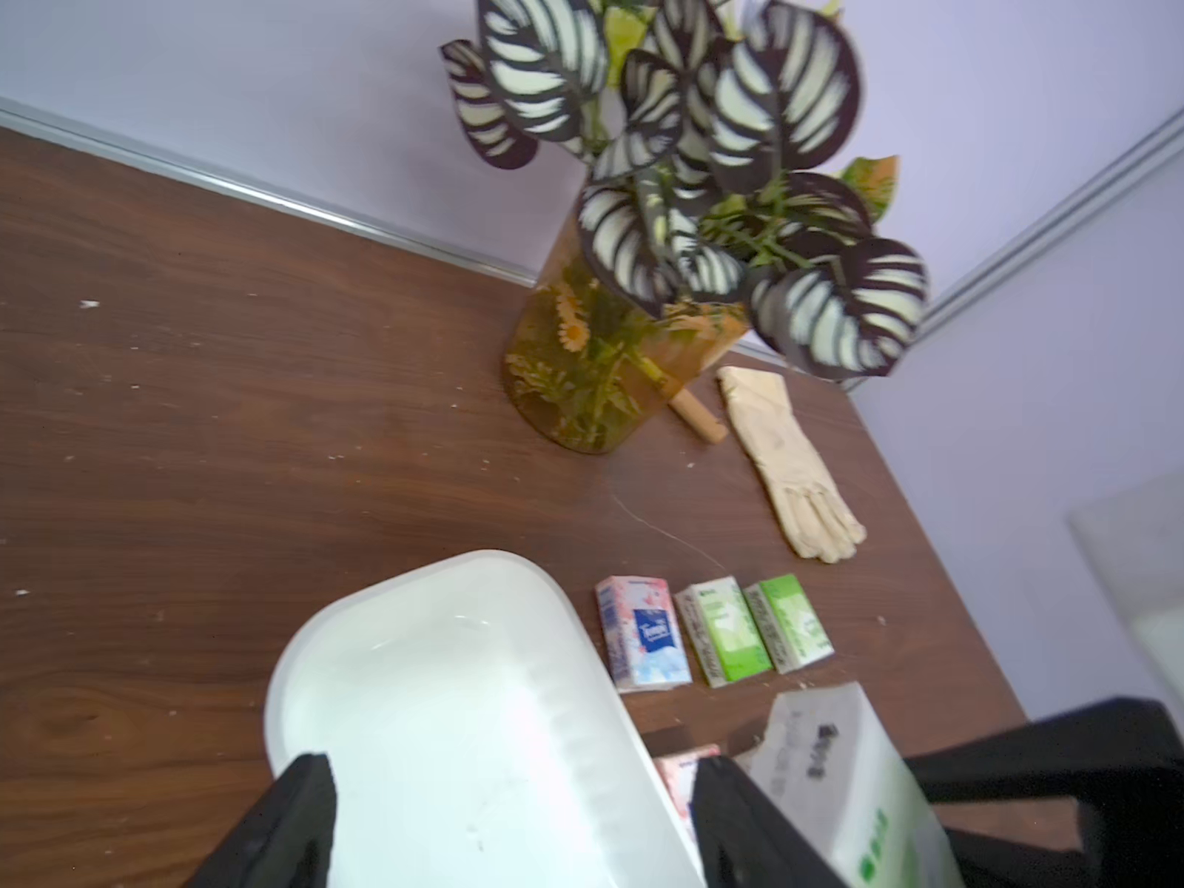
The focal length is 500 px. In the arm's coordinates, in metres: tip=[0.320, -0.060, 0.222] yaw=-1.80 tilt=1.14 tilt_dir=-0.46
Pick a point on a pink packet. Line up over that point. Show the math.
Pink packet: at (641, 631)
Going straight down, the gripper lands at: (337, 826)
Error right in the picture ~ 0.182 m
Error up in the picture ~ 0.111 m
Picture right, in the arm's axes = (cos(yaw), sin(yaw)) = (cos(-1.80), sin(-1.80)) = (-0.227, -0.974)
Picture up, in the arm's axes = (-sin(yaw), cos(yaw)) = (0.974, -0.227)
Move = error right * picture right + error up * picture up = 0.182 * (-0.227, -0.974) + 0.111 * (0.974, -0.227) = (0.067, -0.202) m
Target = tip + move = (0.320, -0.060) + (0.067, -0.202) = (0.387, -0.262) m
Length of the move = sqrt(0.067**2 + (-0.202)**2) = 0.213 m
Lined up already (within 0.02 m)? 0.213 >= 0.02, so no
